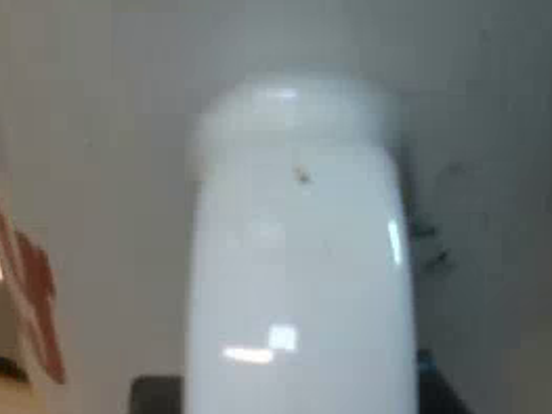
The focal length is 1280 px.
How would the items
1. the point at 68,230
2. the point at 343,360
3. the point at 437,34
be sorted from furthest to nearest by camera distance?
the point at 68,230 → the point at 437,34 → the point at 343,360

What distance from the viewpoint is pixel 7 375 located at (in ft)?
1.201

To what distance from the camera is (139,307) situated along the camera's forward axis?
130mm

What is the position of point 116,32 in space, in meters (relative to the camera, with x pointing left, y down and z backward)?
(0.013, -0.015, -0.107)

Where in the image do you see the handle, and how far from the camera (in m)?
(294, 358), 0.086 m

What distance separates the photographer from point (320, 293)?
3.52 inches

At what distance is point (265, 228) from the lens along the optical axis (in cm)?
9.2

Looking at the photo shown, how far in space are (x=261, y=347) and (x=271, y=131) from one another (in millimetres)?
23

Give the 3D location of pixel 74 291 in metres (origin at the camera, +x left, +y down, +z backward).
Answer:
(0.021, 0.009, -0.134)

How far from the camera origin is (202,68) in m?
0.107

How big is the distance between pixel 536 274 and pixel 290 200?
53 mm

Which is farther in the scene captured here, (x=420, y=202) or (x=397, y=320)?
(x=420, y=202)

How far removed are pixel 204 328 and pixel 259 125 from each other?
0.022 m

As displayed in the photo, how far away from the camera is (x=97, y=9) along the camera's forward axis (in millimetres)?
107

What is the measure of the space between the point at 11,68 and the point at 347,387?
0.049 metres

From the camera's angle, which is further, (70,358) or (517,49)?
(70,358)

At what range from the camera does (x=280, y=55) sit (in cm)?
10.6

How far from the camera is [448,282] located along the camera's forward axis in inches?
5.16
